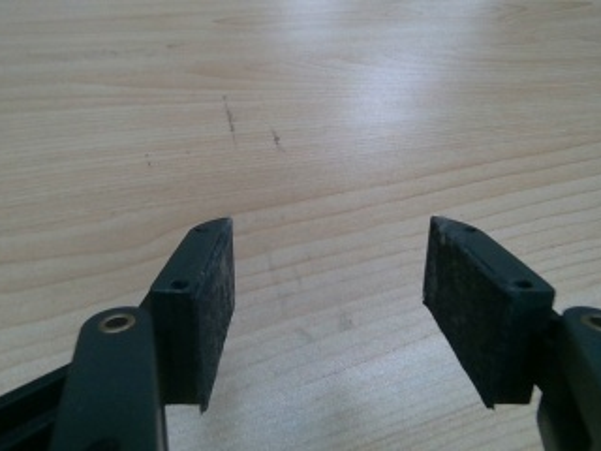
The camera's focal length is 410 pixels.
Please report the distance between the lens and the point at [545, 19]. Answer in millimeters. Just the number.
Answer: 331
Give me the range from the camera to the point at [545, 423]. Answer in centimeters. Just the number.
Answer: 6.9
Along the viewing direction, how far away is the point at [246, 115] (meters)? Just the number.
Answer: 0.216
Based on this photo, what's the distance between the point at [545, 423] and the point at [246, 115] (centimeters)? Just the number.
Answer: 18.7
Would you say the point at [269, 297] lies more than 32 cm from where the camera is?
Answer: No.
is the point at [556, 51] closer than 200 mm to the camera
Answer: No.
